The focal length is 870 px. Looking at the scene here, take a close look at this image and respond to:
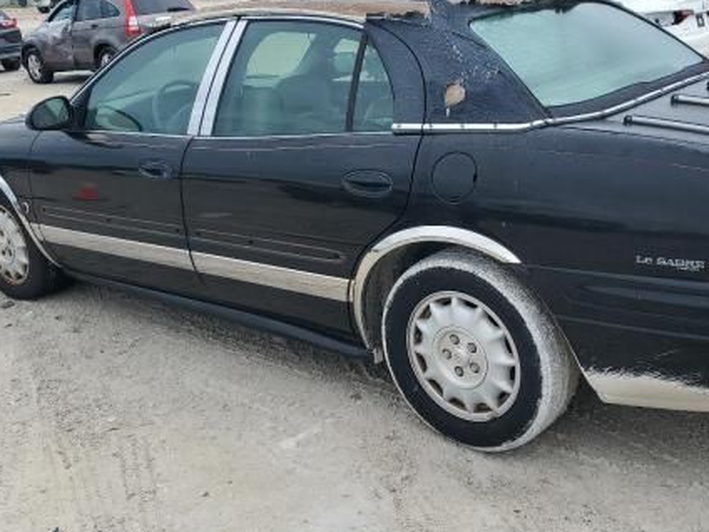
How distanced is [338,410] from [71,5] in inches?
550

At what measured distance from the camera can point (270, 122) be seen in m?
3.55

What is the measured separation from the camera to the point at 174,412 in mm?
3763

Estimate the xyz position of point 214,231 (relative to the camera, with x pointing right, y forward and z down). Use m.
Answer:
(-0.58, 3.71, -0.15)

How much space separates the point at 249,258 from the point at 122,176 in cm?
84

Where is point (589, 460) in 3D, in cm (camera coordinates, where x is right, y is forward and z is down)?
(84, 308, 69)

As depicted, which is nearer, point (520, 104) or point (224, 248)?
point (520, 104)

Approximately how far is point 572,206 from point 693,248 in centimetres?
38

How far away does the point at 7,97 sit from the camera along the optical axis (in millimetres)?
14885

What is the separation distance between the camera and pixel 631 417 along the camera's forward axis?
3331 millimetres

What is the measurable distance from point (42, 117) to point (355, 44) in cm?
189

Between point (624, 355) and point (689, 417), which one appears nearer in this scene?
point (624, 355)

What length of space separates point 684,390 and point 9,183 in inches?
144

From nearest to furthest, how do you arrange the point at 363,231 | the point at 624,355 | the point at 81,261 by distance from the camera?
1. the point at 624,355
2. the point at 363,231
3. the point at 81,261

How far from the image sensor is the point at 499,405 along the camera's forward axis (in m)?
3.04

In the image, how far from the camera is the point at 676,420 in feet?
10.8

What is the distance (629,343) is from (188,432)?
72.5 inches

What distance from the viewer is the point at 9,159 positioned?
15.5ft

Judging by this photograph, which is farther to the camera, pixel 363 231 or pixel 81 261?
pixel 81 261

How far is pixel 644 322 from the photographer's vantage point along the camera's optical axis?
2569 mm

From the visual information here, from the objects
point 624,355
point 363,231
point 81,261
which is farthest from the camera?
point 81,261

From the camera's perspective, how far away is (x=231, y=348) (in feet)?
14.1

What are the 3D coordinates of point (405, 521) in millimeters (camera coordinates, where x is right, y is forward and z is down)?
(170, 2903, 840)
